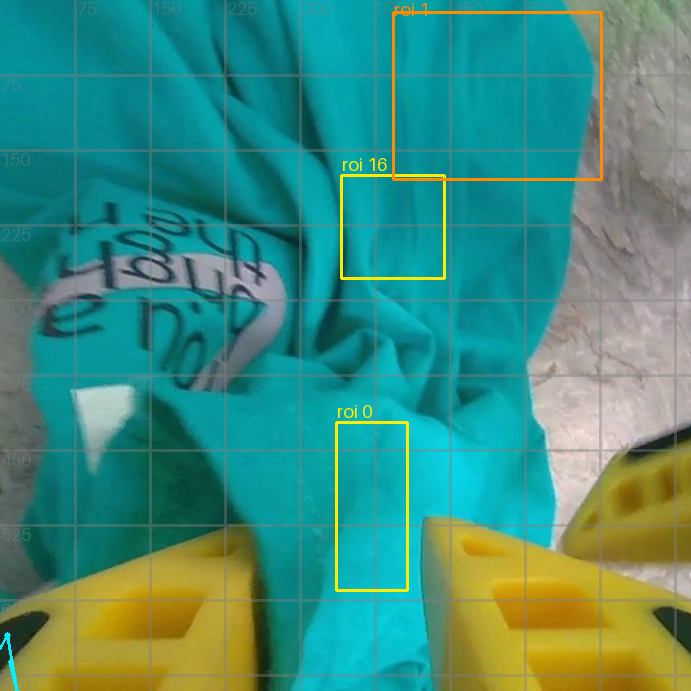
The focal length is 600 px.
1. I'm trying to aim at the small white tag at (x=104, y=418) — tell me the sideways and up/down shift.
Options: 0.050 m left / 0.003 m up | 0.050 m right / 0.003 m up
0.050 m left / 0.003 m up
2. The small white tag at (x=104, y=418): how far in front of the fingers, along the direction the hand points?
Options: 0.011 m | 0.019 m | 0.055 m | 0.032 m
0.032 m
